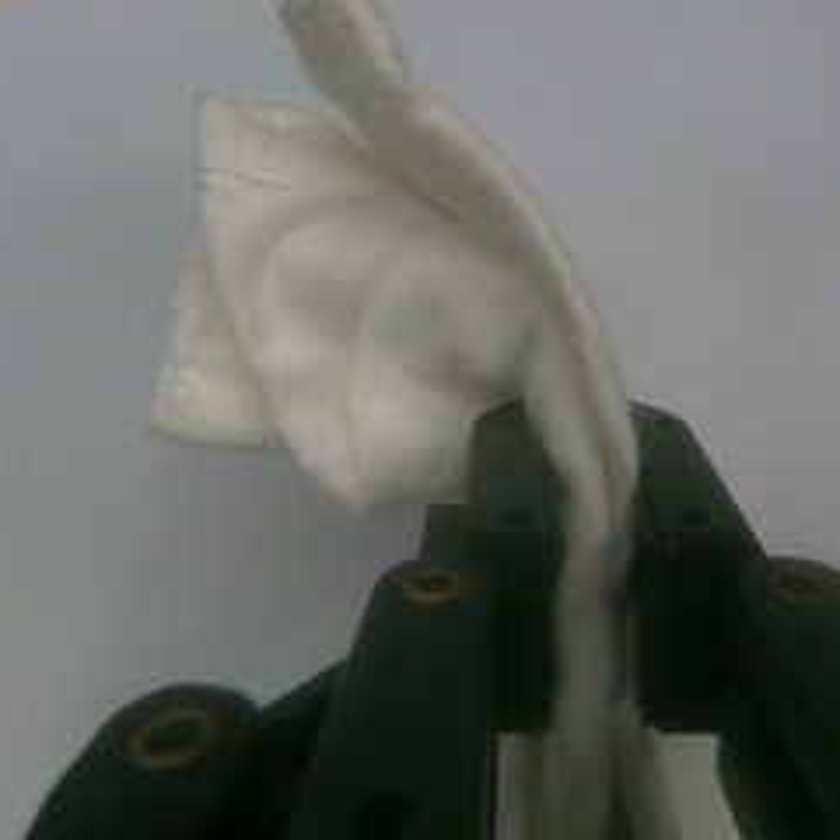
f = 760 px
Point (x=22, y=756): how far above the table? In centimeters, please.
0.0 cm
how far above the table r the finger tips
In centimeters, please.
11.4 cm
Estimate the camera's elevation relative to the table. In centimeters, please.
21.7 cm
